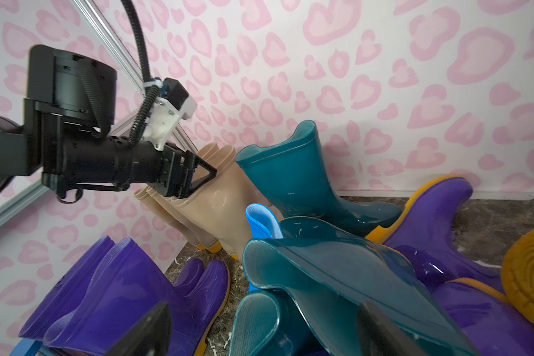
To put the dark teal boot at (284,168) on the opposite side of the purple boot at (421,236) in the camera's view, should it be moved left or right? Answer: Right.
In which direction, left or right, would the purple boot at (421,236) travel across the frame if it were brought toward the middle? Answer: Left.
